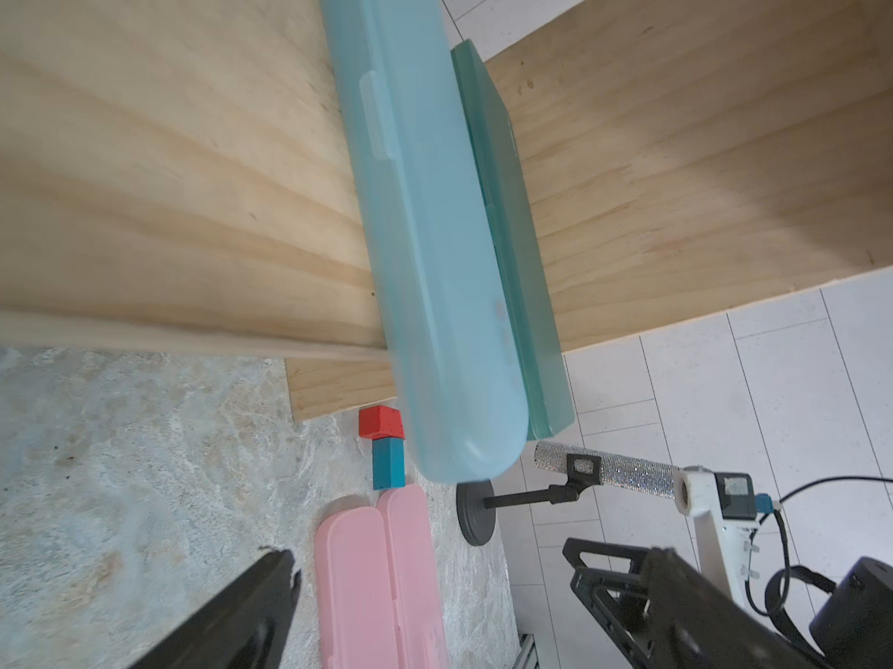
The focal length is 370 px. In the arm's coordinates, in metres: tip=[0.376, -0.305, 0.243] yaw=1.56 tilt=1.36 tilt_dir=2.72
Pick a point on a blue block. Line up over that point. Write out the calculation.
Blue block: pixel (388, 449)
Spot straight below the gripper: (49, 605)
Error right in the image ≈ 0.204 m
Error up in the image ≈ 0.147 m
Image right, in the arm's axes = (cos(yaw), sin(yaw)) = (cos(1.56), sin(1.56)) = (0.011, 1.000)
Image up, in the arm's axes = (-sin(yaw), cos(yaw)) = (-1.000, 0.011)
Move = error right × image right + error up × image up = 0.204 × (0.011, 1.000) + 0.147 × (-1.000, 0.011) = (-0.145, 0.206) m
Target = tip + move = (0.376, -0.305) + (-0.145, 0.206) = (0.231, -0.099) m
Length of the move = √((-0.145)² + 0.206²) = 0.252 m
Lined up before moving (within 0.02 m)? 0.252 ≥ 0.02, so no
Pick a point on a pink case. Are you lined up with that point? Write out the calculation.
Pink case: pixel (403, 503)
Spot straight below the gripper: (49, 605)
Error right in the image ≈ 0.260 m
Error up in the image ≈ 0.111 m
Image right, in the arm's axes = (cos(yaw), sin(yaw)) = (cos(1.56), sin(1.56)) = (0.011, 1.000)
Image up, in the arm's axes = (-sin(yaw), cos(yaw)) = (-1.000, 0.011)
Move = error right × image right + error up × image up = 0.260 × (0.011, 1.000) + 0.111 × (-1.000, 0.011) = (-0.108, 0.261) m
Target = tip + move = (0.376, -0.305) + (-0.108, 0.261) = (0.268, -0.044) m
Length of the move = √((-0.108)² + 0.261²) = 0.282 m
Lined up (within 0.02 m)? 0.282 ≥ 0.02, so no
